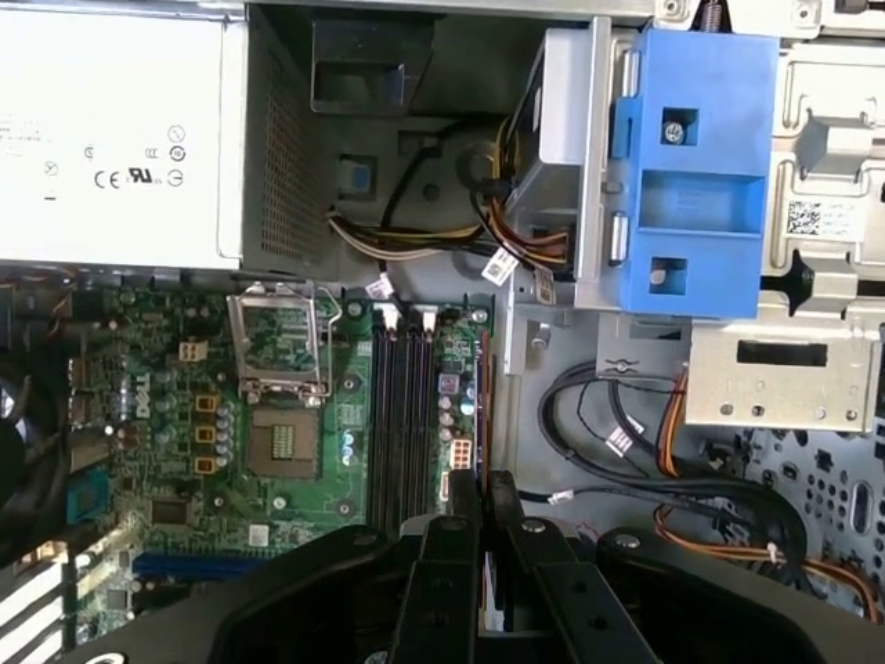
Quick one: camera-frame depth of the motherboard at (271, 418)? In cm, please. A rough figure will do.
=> 32 centimetres.
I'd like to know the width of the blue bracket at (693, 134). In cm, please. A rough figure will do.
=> 4 centimetres.
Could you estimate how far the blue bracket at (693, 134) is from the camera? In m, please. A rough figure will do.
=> 0.16 metres.
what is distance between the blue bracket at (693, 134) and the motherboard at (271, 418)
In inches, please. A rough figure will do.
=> 10 inches.
